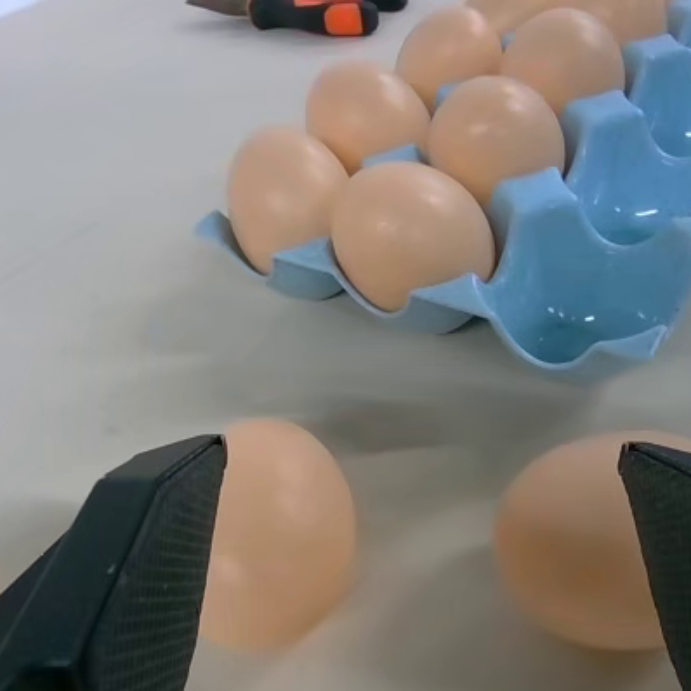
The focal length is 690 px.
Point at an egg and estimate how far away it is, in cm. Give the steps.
Position in the image: (285, 181)
Opposite edges: (231, 222), (333, 156)
Apparent span = √((333 - 231)² + (222 - 156)²) = 121 px
Physical span ≈ 3.7 cm
Distance from the camera = focal length · physical span / apparent span = 690 · 3.7 / 121 = 21.1 cm
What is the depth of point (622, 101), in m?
0.208
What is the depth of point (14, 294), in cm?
27.1
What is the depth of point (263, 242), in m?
0.207
